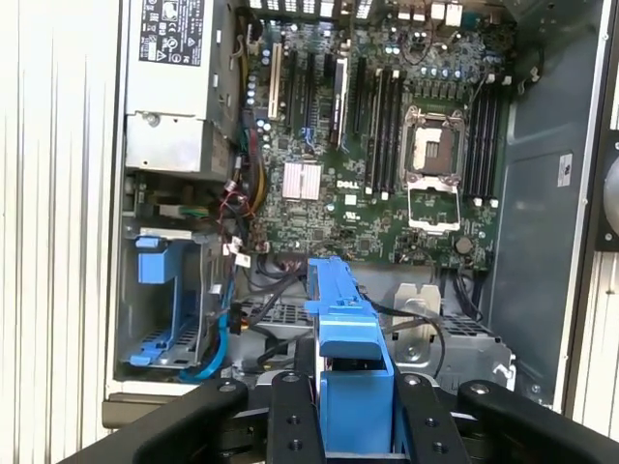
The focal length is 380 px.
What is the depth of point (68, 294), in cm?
49.8
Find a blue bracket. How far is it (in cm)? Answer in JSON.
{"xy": [355, 403], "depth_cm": 11.1}
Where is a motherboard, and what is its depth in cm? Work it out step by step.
Location: (379, 120)
Endpoints: (370, 261), (380, 22)
Size in the image = √((380 − 370)² + (261 − 22)²) = 239 px
Real size ≈ 29.3 cm
Depth = focal length × real size ÷ size in the image = 380 × 29.3 ÷ 239 = 46.6 cm
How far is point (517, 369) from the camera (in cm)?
41.2
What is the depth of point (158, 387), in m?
0.32
